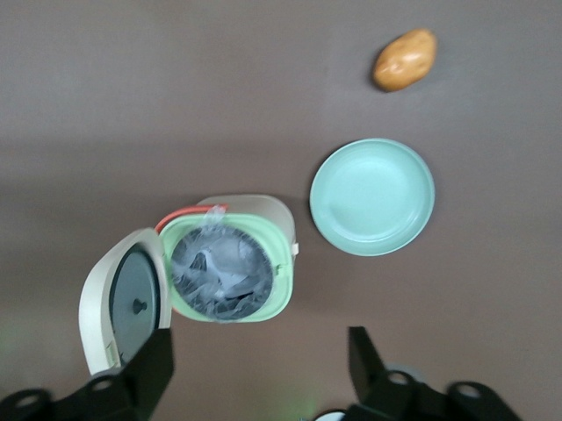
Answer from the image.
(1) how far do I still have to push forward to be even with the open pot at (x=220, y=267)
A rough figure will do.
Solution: 11 inches.
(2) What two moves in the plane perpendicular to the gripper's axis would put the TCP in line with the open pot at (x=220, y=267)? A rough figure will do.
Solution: Left 3 inches, then down 2 inches.
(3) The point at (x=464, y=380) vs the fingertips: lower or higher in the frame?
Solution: Lower.
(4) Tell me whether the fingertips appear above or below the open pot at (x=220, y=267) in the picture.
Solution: Below.
